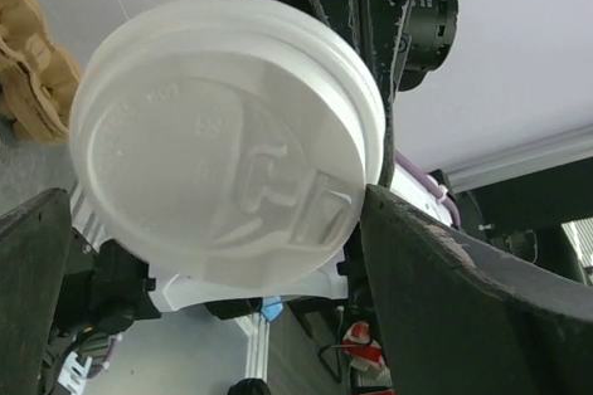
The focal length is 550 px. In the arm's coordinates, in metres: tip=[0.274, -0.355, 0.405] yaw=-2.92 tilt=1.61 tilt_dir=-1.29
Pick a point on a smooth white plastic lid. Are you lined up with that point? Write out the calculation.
Smooth white plastic lid: pixel (227, 120)
Spot straight below the gripper: (211, 193)
Error right in the image ≈ -0.023 m (measured in the arm's xy plane; from this camera angle, the point appears right of the landing spot)
Error up in the image ≈ 0.000 m
Image right, in the arm's axes = (cos(yaw), sin(yaw)) = (cos(-2.92), sin(-2.92)) = (-0.976, -0.220)
Image up, in the arm's axes = (-sin(yaw), cos(yaw)) = (0.220, -0.976)
Move = error right × image right + error up × image up = -0.023 × (-0.976, -0.220) + 0.000 × (0.220, -0.976) = (0.022, 0.005) m
Target = tip + move = (0.274, -0.355) + (0.022, 0.005) = (0.296, -0.350) m
Length of the move = √(0.022² + 0.005²) = 0.023 m
Lined up (within 0.02 m)? 0.023 ≥ 0.02, so no
